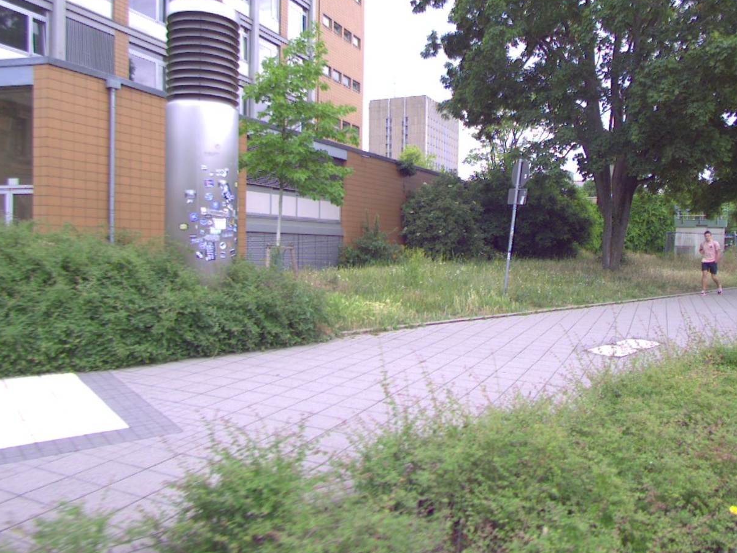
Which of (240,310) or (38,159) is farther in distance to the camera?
(38,159)

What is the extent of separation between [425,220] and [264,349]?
20384 mm

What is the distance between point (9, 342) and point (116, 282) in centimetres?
129

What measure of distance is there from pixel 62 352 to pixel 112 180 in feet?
30.2

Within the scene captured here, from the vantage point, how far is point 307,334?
26.6 feet

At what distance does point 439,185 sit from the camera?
93.4 feet

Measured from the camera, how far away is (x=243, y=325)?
7578 millimetres

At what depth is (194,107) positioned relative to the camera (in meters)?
7.79

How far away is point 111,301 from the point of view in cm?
683

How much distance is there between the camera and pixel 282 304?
800 centimetres

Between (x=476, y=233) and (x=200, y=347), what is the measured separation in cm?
2195

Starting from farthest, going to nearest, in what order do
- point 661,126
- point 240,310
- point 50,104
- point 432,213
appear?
point 432,213
point 661,126
point 50,104
point 240,310

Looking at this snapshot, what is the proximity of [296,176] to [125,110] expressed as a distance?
6.39m

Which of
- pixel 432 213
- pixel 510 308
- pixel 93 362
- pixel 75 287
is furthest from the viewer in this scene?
pixel 432 213

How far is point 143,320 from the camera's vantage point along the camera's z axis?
6.86m

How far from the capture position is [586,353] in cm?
777

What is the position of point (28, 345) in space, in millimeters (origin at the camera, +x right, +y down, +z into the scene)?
(-3372, 662, 6268)

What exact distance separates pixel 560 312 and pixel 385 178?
1587cm

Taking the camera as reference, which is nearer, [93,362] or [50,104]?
[93,362]

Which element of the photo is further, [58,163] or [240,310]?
[58,163]

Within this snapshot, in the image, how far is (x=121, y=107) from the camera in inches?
587

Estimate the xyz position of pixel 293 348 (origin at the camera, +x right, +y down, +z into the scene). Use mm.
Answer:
(-934, 863, 7695)

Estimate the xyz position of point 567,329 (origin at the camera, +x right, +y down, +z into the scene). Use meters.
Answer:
(3.23, 0.82, 9.70)
